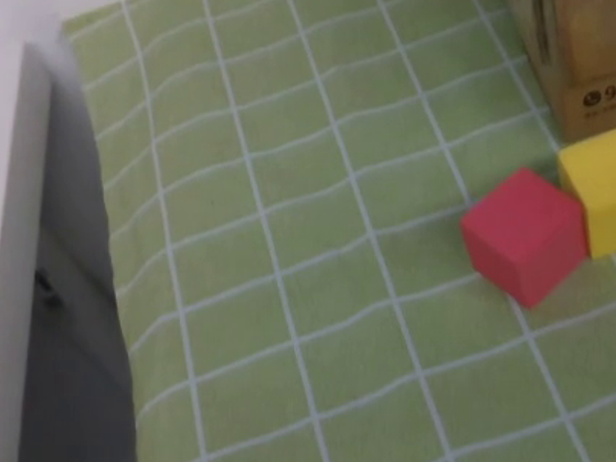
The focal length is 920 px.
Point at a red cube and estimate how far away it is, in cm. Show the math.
Position in the image: (525, 238)
Endpoints: (485, 276), (566, 195)
Size in pixels = √((566 - 485)² + (276 - 195)²) = 115 px
Actual size ≈ 5.2 cm
Depth = focal length × actual size / size in pixels = 920 × 5.2 / 115 = 41.6 cm
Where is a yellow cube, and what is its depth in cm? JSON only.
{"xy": [609, 170], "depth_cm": 40.2}
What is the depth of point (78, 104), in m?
0.645
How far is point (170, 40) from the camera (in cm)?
58.1
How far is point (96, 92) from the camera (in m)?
0.575
